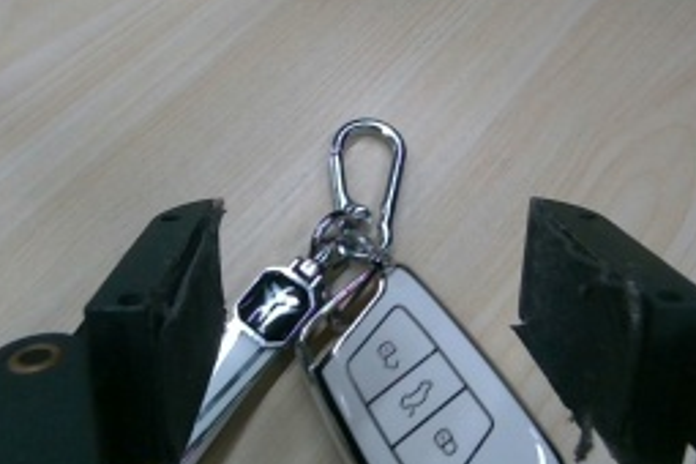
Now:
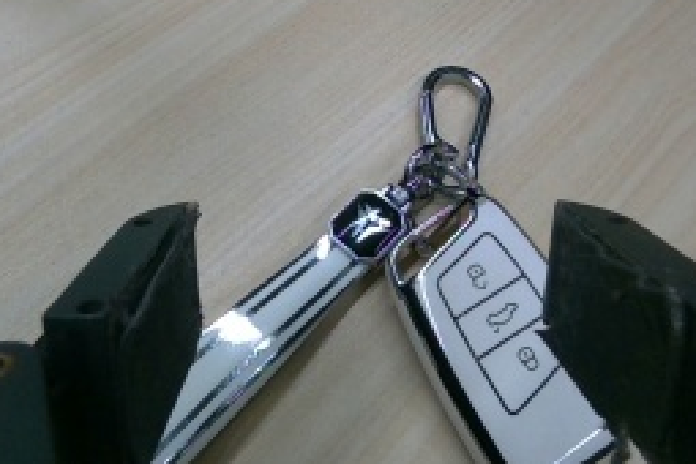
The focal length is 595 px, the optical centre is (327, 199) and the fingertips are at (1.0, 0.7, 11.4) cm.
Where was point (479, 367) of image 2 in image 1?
[394, 456]
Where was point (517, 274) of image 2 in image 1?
[430, 348]
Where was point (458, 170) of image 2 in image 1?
[366, 240]
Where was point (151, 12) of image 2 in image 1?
[50, 89]
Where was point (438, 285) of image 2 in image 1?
[347, 368]
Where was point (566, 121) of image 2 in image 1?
[486, 165]
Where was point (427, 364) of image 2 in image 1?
[343, 453]
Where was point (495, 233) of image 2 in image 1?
[406, 305]
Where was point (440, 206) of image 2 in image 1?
[355, 274]
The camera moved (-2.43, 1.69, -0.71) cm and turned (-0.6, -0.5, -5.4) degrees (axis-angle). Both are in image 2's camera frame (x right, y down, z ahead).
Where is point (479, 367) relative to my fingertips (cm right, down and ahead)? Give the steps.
Match in image 1: (394, 456)
Lens distortion: small
Corrected for the turn = (394, 456) rotated by (0.6, 0.5, 5.4) degrees = (375, 454)
Disparity in x = 375 − 479 = -104 px
Pixels from centre = 375 − 327 = 48 px
Depth = (focal length × move right − pixels from centre × move ahead) / disparity = (595 × (-2.43) − 48 × (-0.71)) / (-104) = (-1445.85 − (-34.08)) / (-104) = -1411.77 / (-104) = 13.6 cm
Right of the camera = (x − centre x) × depth / focal length = (479 − 327) × 13.6 / 595 = 3.5 cm
Down from the camera = (y − centre y) × depth / focal length = (367 − 199) × 13.6 / 595 = 3.8 cm
Offset = (right, down, depth) − fingertips = (3.5, 3.8, 13.6) − (1.0, 0.7, 11.4) = (2.5, 3.1, 2.2) cm
Between the fingers? no
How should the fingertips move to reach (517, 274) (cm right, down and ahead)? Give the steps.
Match in image 1: (430, 348)
Lens distortion: small
Corrected for the turn = (430, 348) rotated by (0.6, 0.5, 5.4) degrees = (421, 351)
Disparity in x = 421 − 517 = -96 px
Pixels from centre = 421 − 327 = 94 px
Depth = (focal length × move right − pixels from centre × move ahead) / disparity = (595 × (-2.43) − 94 × (-0.71)) / (-96) = (-1445.85 − (-66.74)) / (-96) = -1379.11 / (-96) = 14.4 cm
Right of the camera = (x − centre x) × depth / focal length = (517 − 327) × 14.4 / 595 = 4.6 cm
Down from the camera = (y − centre y) × depth / focal length = (274 − 199) × 14.4 / 595 = 1.8 cm
Offset = (right, down, depth) − fingertips = (4.6, 1.8, 14.4) − (1.0, 0.7, 11.4) = (3.6, 1.1, 3.0) cm
Between the fingers? no
